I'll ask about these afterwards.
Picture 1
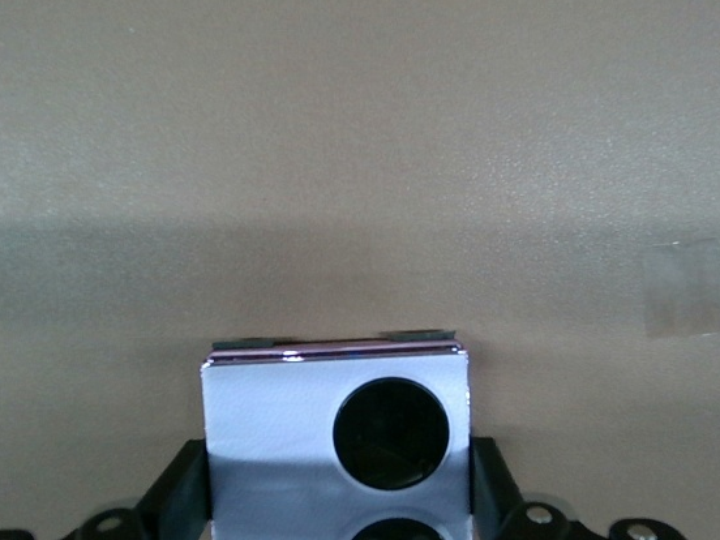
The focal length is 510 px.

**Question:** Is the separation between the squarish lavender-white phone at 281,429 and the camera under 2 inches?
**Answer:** No

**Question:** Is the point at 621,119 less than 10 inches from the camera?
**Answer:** Yes

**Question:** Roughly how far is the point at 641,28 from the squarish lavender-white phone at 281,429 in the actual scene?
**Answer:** Approx. 6 inches

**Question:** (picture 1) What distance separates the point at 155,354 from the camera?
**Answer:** Approx. 6 inches

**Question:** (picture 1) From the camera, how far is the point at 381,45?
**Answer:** Approx. 6 inches

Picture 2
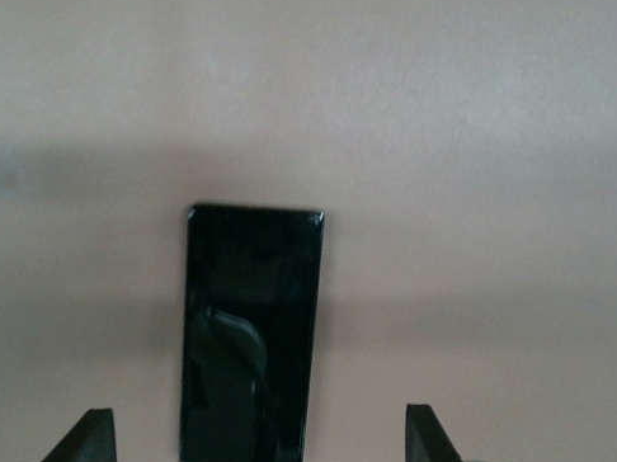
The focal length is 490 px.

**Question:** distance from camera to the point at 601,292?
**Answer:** Approx. 12 inches

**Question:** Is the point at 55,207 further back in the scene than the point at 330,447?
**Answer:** No

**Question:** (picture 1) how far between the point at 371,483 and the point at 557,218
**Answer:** Approx. 4 inches

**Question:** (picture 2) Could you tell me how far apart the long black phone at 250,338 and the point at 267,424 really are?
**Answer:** Approx. 2 inches

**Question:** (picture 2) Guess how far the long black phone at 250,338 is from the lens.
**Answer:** Approx. 11 inches

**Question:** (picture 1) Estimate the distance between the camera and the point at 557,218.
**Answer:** Approx. 6 inches

